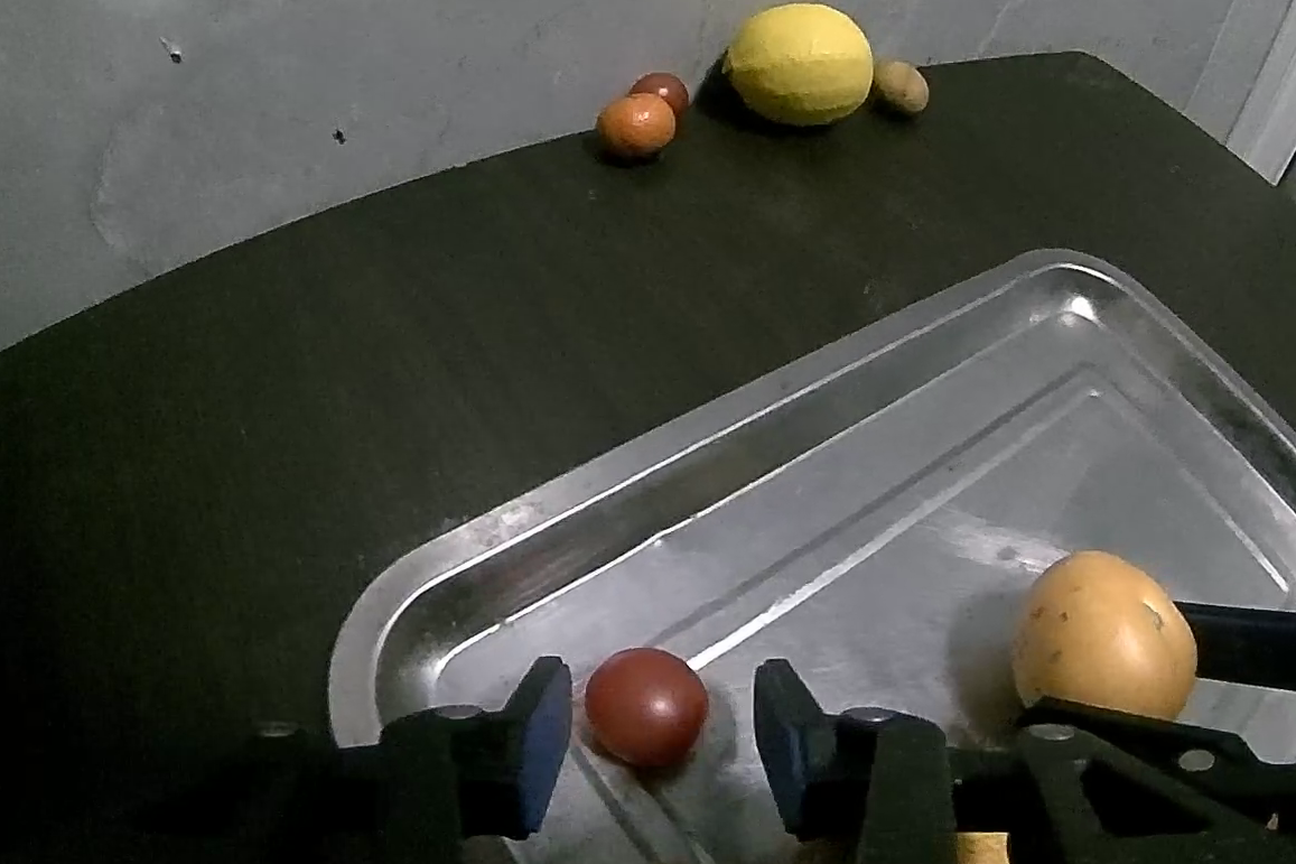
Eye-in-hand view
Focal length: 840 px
**Question:** the small dark-red fruit at (645, 705) vs the small brown fruit at (903, 86), which is further away
Reply in plain English.
**Answer:** The small brown fruit, by depth.

**Question:** Can you tell whether the small dark-red fruit at (645, 705) is broader than 1 cm?
**Answer:** yes

**Question:** depth of the lemon
Report lengths in centimeters. A rough figure will do. Reply in plain English.
**Answer:** Roughly 28 cm.

**Question:** How far do you reckon the dark tabletop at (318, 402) is from the steel tray at (1091, 335) (centimeters)? A rough figure will do. Reply in plain English.
**Answer:** Around 24 cm.

